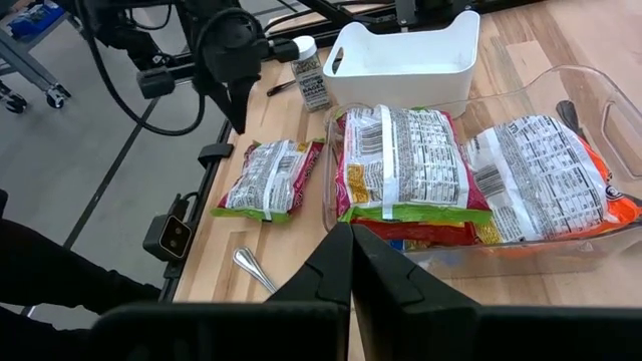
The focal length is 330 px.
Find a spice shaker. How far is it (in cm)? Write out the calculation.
Position in the image: (306, 66)
Endpoints: (295, 76), (321, 70)
Span in pixels = √((321 - 295)² + (76 - 70)²) = 27 px
Physical span ≈ 3.8 cm
Distance from the camera = focal length × physical span / span in pixels = 330 × 3.8 / 27 = 46.4 cm
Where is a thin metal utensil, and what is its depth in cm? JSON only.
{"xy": [244, 259], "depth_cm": 39.4}
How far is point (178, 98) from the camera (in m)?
2.42
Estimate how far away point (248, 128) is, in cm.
55.5
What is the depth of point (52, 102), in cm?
286.5
